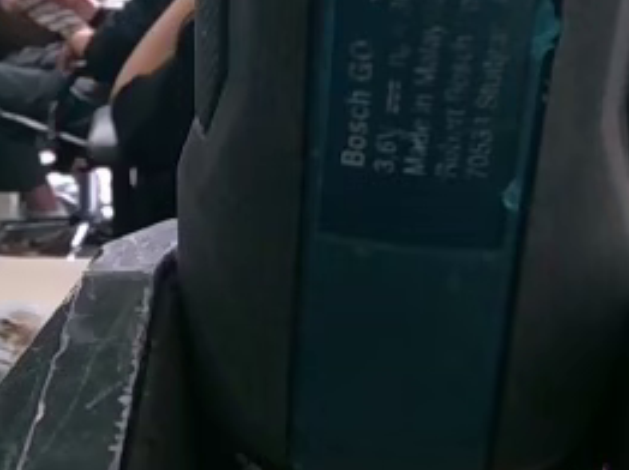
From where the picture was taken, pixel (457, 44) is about 2 in away.
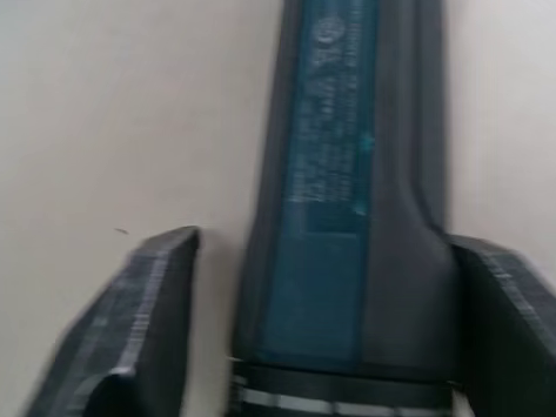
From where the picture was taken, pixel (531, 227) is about 4 in away.
